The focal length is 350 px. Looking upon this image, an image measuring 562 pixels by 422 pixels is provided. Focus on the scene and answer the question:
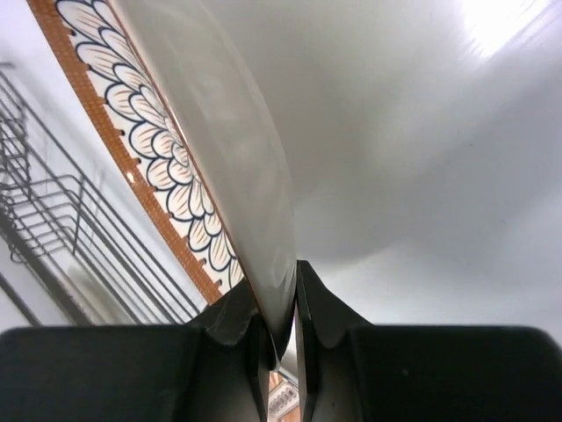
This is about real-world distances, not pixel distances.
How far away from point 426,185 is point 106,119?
19.0 centimetres

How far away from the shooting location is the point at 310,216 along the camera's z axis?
0.23 m

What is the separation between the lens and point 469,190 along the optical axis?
0.17m

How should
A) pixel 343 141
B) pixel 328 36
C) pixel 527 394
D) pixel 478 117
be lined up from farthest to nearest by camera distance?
pixel 343 141 → pixel 328 36 → pixel 478 117 → pixel 527 394

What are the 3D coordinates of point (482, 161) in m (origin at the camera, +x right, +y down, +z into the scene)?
(0.090, -0.025, 0.158)

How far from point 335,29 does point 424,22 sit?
43mm

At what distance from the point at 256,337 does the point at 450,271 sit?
0.15 metres

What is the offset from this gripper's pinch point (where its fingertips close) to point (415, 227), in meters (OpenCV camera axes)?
(0.074, -0.015, 0.043)

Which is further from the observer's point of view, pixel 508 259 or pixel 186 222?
pixel 186 222

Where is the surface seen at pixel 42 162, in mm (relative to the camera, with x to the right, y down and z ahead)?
(-334, -72, 466)

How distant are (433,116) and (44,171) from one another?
20.39 inches

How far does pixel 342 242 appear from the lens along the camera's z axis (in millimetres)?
227

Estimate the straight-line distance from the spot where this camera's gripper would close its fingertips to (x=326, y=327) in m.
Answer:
0.07

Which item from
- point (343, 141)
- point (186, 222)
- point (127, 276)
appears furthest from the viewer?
point (127, 276)

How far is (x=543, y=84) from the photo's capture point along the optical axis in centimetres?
13.3

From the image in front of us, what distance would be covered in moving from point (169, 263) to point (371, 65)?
301 mm

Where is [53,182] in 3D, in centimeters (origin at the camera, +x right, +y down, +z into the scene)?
(-32.7, -4.6, 47.8)

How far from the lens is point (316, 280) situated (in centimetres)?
11.2

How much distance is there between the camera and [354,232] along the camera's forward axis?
21.8 centimetres

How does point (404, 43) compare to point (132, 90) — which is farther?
point (132, 90)

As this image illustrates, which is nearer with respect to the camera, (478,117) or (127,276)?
(478,117)

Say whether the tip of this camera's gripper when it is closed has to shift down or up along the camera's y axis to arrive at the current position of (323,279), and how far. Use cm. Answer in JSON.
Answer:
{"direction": "down", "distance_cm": 2.5}

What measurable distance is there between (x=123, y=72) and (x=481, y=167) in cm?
19.3

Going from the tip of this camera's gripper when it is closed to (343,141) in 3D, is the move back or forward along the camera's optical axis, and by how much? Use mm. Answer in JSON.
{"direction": "forward", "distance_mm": 44}

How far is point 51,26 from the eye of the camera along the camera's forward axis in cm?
16.9

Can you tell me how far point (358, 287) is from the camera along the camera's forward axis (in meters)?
0.24

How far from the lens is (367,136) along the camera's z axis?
18.4 centimetres
